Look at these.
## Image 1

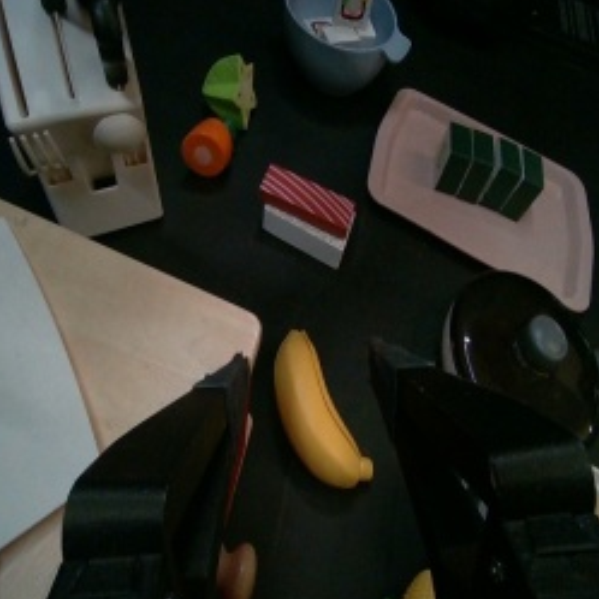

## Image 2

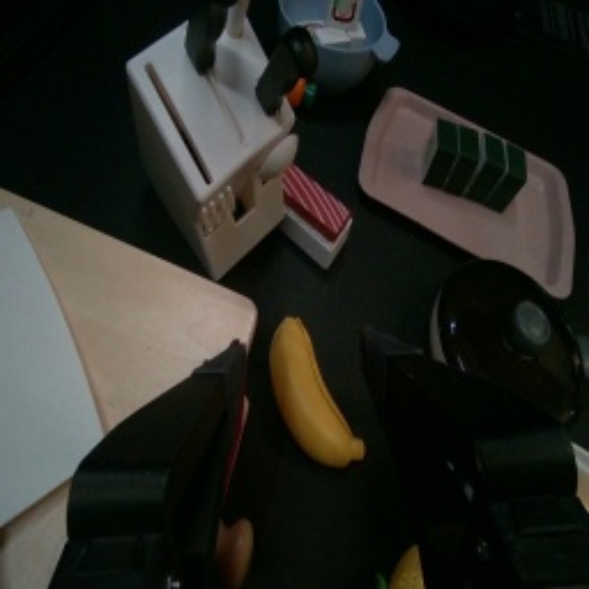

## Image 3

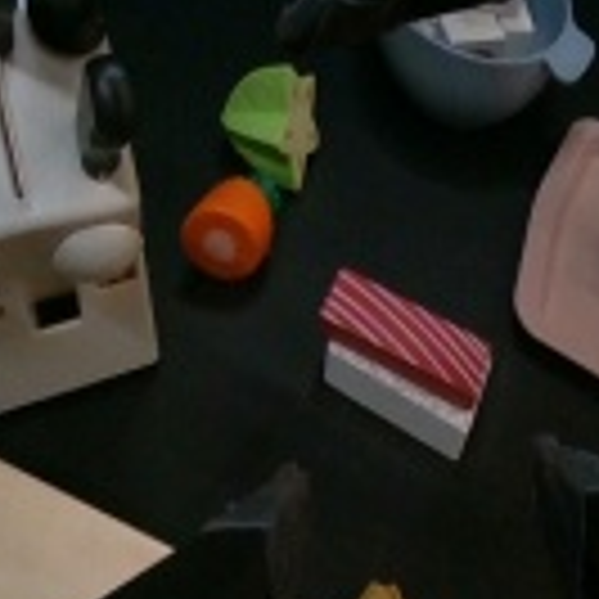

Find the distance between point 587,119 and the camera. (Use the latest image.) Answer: ~44.5 centimeters
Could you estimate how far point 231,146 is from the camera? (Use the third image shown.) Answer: ~41.7 centimeters
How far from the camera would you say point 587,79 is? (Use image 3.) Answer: ~47.7 centimeters
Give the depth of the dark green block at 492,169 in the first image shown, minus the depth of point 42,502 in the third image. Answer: 17.2 centimeters
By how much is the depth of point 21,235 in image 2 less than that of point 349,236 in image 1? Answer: 18.6 centimeters
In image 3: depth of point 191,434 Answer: ~32.7 centimeters
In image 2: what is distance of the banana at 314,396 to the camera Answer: ~23.9 centimeters
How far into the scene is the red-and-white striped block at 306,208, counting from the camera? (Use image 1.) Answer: ~30.2 centimeters
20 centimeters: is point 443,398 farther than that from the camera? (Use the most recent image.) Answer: Yes
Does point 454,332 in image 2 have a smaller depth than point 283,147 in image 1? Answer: Yes
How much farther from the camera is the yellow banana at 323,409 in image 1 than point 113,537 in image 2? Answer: 17.1 centimeters
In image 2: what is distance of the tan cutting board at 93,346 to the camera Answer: ~14.4 centimeters
